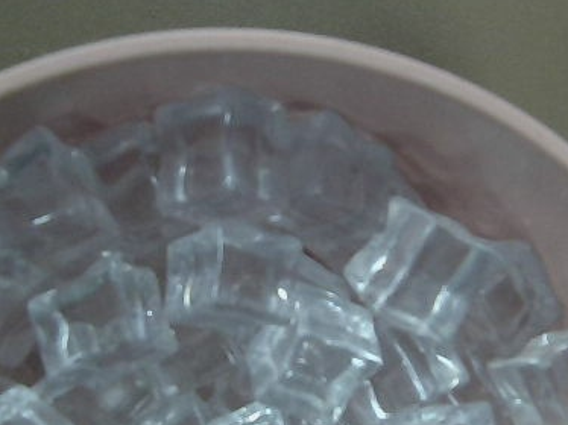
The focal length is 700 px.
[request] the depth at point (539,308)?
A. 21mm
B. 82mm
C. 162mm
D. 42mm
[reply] C. 162mm
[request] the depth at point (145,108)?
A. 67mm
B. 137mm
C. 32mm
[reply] B. 137mm
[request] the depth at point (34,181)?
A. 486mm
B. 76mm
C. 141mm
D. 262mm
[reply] C. 141mm
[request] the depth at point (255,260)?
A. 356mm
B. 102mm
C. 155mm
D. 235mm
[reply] C. 155mm
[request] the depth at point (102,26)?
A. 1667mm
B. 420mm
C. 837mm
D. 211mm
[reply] D. 211mm
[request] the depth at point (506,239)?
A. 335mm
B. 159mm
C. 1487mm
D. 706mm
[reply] B. 159mm
